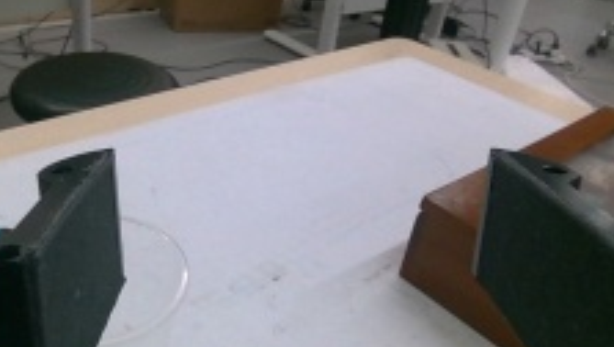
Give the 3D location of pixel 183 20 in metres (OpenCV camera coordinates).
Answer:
(-0.550, -0.674, 2.609)

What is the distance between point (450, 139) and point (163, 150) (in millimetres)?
265

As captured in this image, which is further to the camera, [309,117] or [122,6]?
[122,6]

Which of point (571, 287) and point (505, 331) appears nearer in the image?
point (571, 287)

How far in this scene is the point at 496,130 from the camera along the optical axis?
1.978ft

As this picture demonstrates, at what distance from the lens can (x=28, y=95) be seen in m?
1.011

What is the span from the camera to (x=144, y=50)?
2373 millimetres

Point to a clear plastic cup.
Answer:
(139,296)

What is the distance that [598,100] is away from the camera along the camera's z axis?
2.652m

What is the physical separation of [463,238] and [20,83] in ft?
3.114

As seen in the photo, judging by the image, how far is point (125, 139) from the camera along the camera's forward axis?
477 mm

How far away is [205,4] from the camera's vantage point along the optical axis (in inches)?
102.99

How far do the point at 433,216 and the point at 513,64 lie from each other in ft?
8.493

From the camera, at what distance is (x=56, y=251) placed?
0.078 m

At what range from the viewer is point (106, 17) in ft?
8.634

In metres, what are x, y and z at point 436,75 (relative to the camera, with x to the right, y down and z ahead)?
(0.147, -0.113, 0.711)

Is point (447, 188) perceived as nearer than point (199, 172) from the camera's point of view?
Yes

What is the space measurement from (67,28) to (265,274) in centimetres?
253.0
